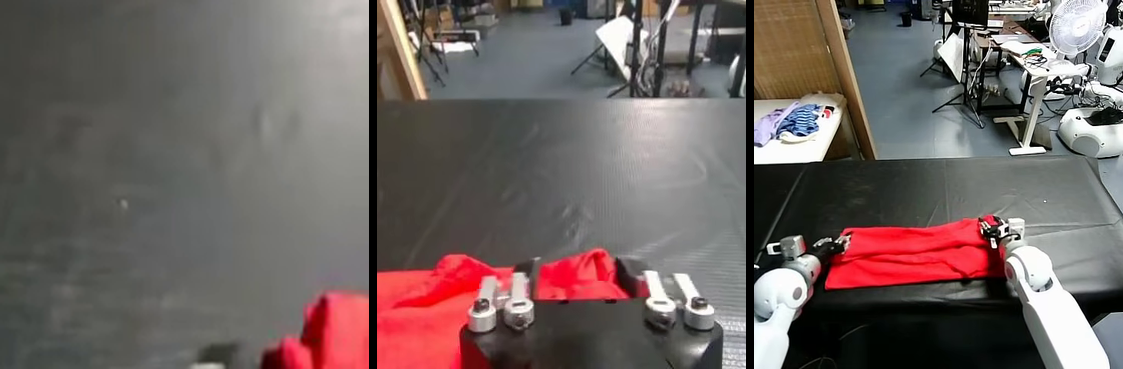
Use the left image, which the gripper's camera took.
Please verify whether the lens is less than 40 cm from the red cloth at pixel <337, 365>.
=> yes
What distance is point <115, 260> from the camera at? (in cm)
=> The camera is 26.1 cm from point <115, 260>.
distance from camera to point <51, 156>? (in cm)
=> Roughly 30.1 cm.
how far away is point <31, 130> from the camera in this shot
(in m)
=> It's about 0.313 m away.
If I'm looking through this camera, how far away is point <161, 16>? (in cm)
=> I'd estimate 40.1 cm.
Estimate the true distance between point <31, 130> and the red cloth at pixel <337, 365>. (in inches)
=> Around 6.3 in.
